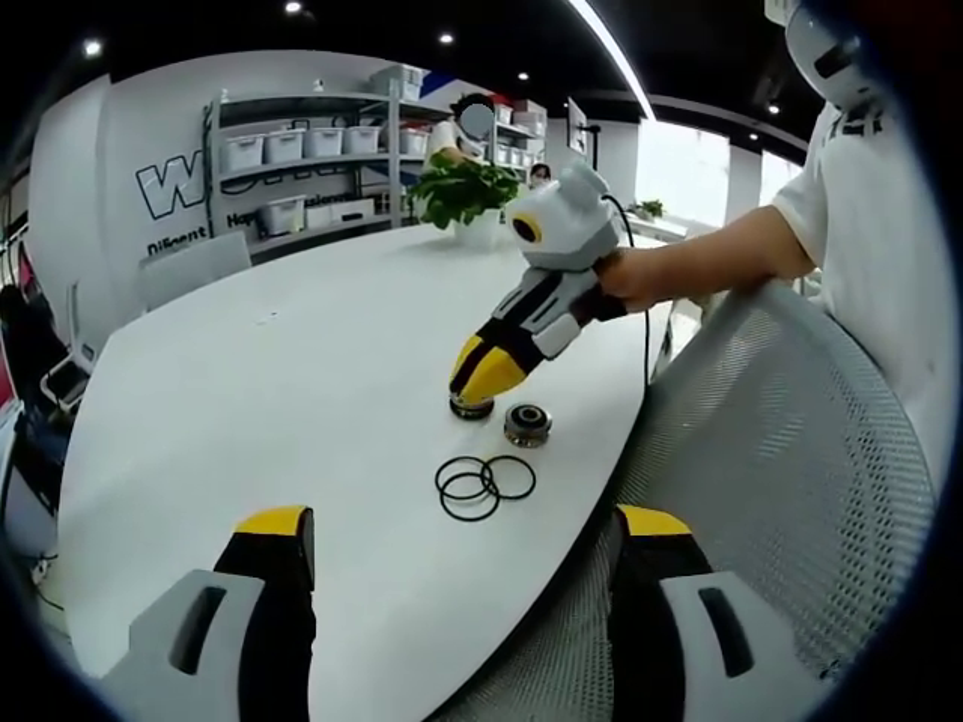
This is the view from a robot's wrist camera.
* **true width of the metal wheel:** 1.6 in
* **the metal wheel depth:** 10.3 in
